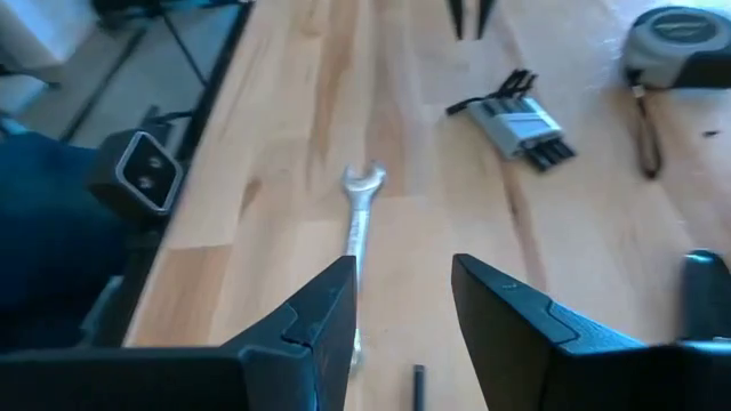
Prompt: Quick sanity check: is the wrench closer than 10 cm to the end effector tips?
Response: no

Prompt: do i go right to grab the round tape measure?
Response: yes

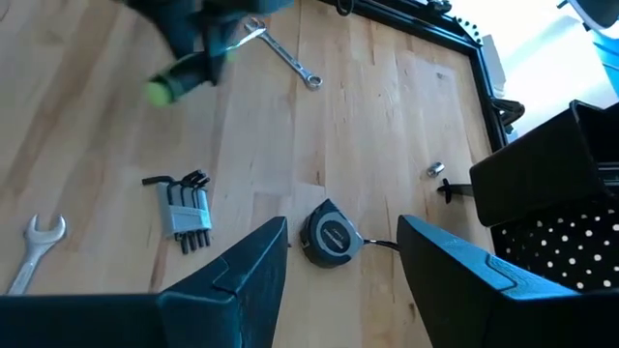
Prompt: Quick sanity check: is the silver wrench at <42, 240> closer than 46 cm to the end effector tips?
Response: yes

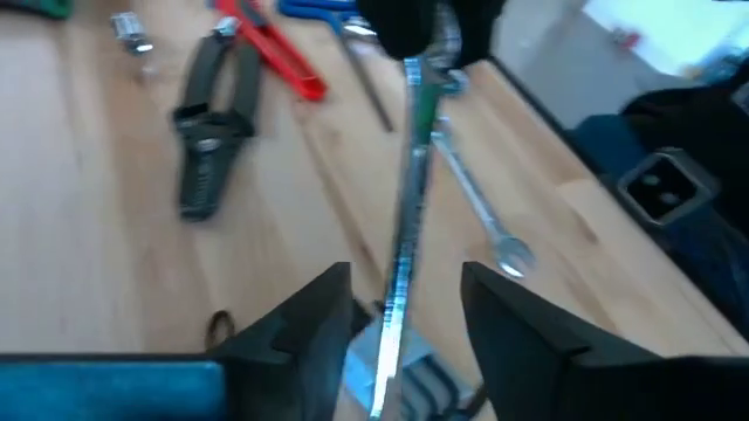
Prompt: Quick sanity check: is the black pliers closer than 30 cm to the end effector tips?
Response: yes

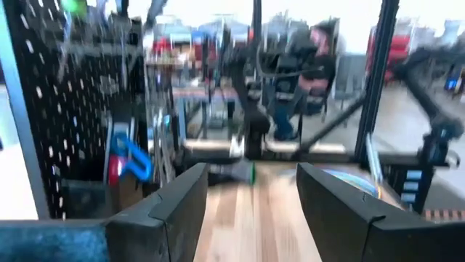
Prompt: Quick sanity check: is the board at <256, 231> closer than 30 cm to the end effector tips?
Response: no

